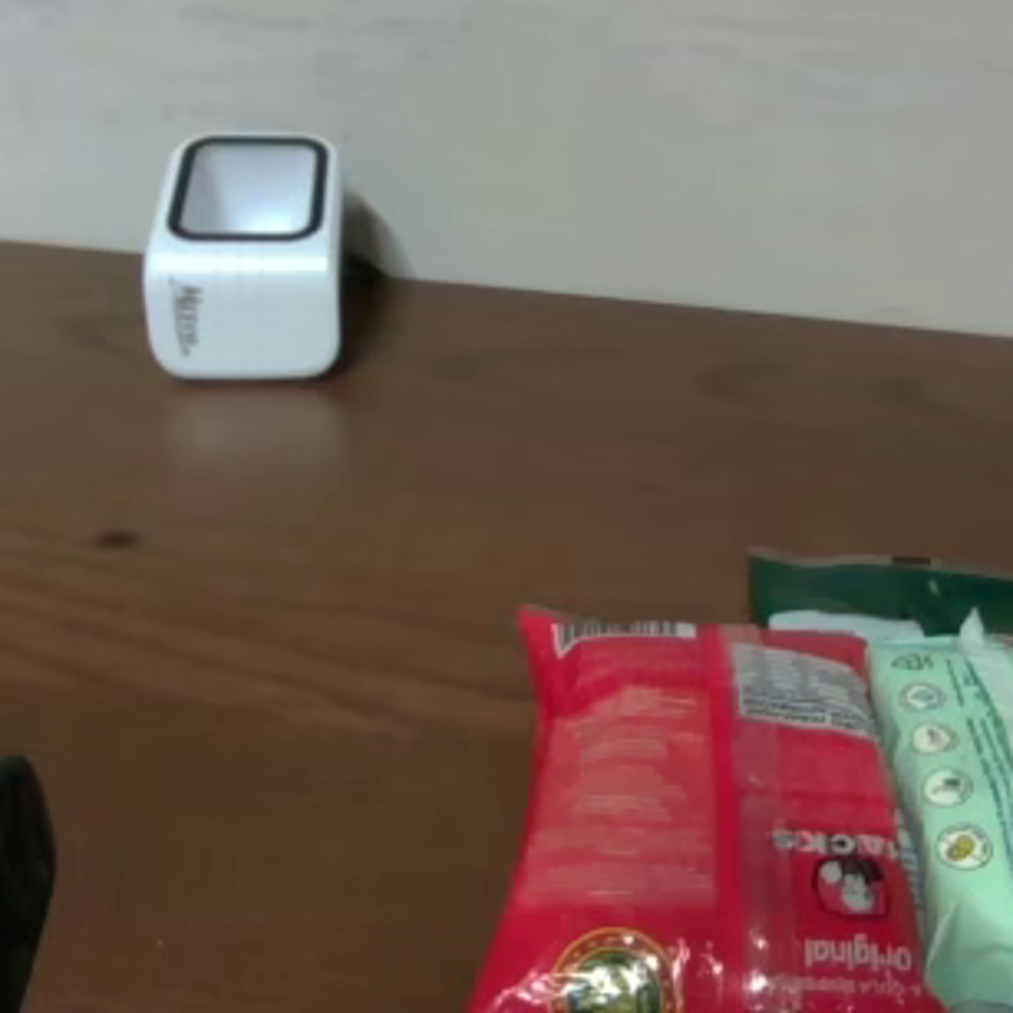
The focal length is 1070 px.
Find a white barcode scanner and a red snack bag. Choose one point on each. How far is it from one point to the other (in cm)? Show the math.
White barcode scanner: at (239, 268), depth ≈ 47.9 cm
Red snack bag: at (707, 915), depth ≈ 23.7 cm
Offset across the image ≈ 25.7 cm
Depth offset = 47.9 - 23.7 = 24.2 cm
Distance = sqrt(offset across the image^2 + depth offset^2) = sqrt(25.7^2 + 24.2^2) = 35.3 cm
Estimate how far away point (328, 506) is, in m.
0.43
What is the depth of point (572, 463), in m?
0.46
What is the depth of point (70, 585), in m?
0.38
